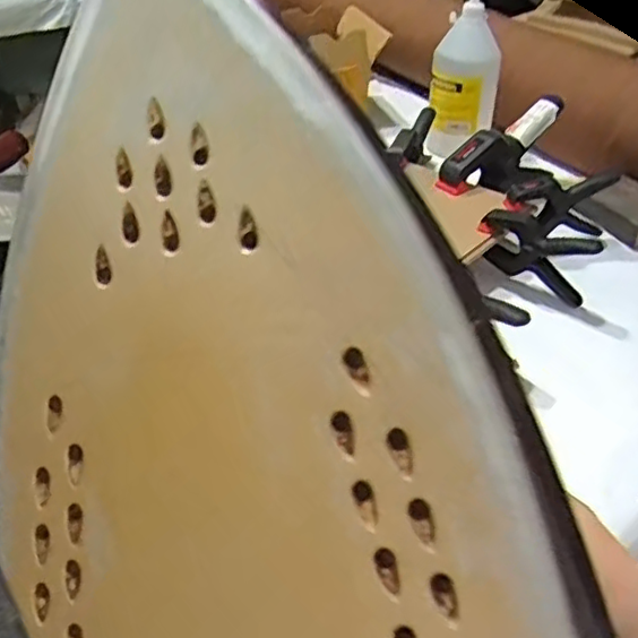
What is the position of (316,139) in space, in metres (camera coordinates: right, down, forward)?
(0.000, -0.027, 0.108)

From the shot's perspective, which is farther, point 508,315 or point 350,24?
point 350,24

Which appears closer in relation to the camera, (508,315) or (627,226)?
(508,315)

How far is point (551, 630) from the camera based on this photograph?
9.4 centimetres

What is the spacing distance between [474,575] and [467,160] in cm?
69.1

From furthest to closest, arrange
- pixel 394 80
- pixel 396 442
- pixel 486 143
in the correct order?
pixel 394 80
pixel 486 143
pixel 396 442

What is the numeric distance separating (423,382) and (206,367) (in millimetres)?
35

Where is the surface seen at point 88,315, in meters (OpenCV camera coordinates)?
(-0.040, -0.001, 0.125)

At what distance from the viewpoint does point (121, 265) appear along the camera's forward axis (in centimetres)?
12.3

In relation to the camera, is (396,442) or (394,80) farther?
(394,80)

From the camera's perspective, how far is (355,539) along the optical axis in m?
0.105

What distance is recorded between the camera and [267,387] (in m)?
0.109

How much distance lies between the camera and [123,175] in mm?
123

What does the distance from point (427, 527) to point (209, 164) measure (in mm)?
65

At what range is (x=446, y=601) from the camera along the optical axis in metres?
0.100

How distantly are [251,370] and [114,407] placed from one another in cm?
2.8

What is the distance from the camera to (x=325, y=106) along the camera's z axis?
0.353 feet

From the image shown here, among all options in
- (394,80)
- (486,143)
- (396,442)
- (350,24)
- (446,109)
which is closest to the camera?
(396,442)

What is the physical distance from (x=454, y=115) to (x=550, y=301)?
0.968 feet

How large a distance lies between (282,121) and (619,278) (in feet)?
2.174

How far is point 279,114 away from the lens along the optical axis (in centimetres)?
11.0

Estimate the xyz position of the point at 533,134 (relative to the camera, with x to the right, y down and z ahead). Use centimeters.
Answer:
(22.5, -19.4, 75.5)

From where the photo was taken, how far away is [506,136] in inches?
29.63
